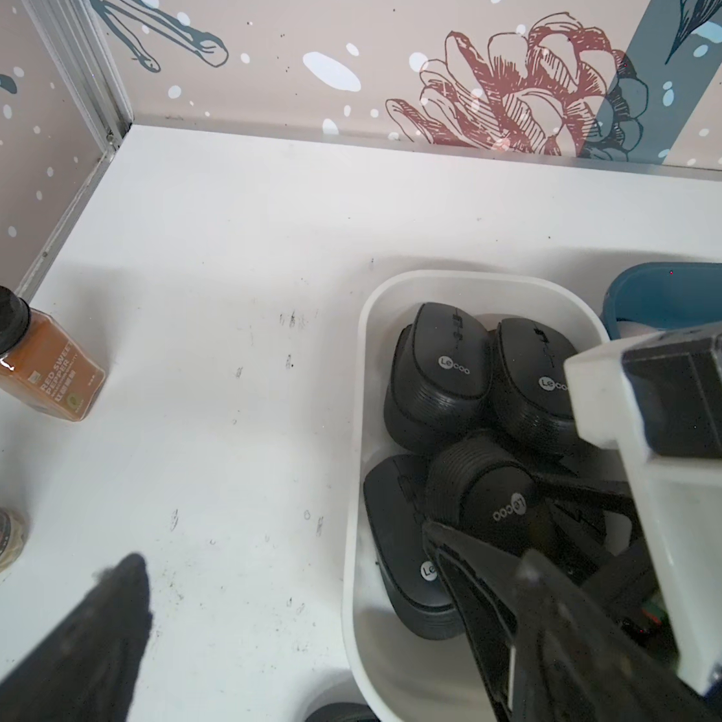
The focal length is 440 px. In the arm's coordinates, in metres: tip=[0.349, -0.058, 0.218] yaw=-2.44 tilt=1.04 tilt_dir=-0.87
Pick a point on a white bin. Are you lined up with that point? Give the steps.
White bin: at (419, 682)
Spot straight below the gripper: (327, 605)
Error right in the picture ~ 0.051 m
Error up in the picture ~ -0.035 m
Picture right, in the arm's axes = (cos(yaw), sin(yaw)) = (cos(-2.44), sin(-2.44)) = (-0.764, -0.645)
Picture up, in the arm's axes = (-sin(yaw), cos(yaw)) = (0.645, -0.764)
Move = error right * picture right + error up * picture up = 0.051 * (-0.764, -0.645) + (-0.035) * (0.645, -0.764) = (-0.062, -0.006) m
New position = tip + move = (0.349, -0.058) + (-0.062, -0.006) = (0.287, -0.064) m
Distance to move = sqrt((-0.062)**2 + (-0.006)**2) = 0.062 m
Lined up (within 0.02 m)? 0.062 >= 0.02, so no
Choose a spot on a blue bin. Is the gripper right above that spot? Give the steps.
Blue bin: at (661, 294)
Spot straight below the gripper: (327, 605)
Error right in the picture ~ 0.249 m
Error up in the picture ~ 0.184 m
Picture right, in the arm's axes = (cos(yaw), sin(yaw)) = (cos(-2.44), sin(-2.44)) = (-0.764, -0.645)
Picture up, in the arm's axes = (-sin(yaw), cos(yaw)) = (0.645, -0.764)
Move = error right * picture right + error up * picture up = 0.249 * (-0.764, -0.645) + 0.184 * (0.645, -0.764) = (-0.072, -0.301) m
New position = tip + move = (0.349, -0.058) + (-0.072, -0.301) = (0.277, -0.359) m
Distance to move = sqrt((-0.072)**2 + (-0.301)**2) = 0.309 m
Lined up (within 0.02 m)? 0.309 >= 0.02, so no
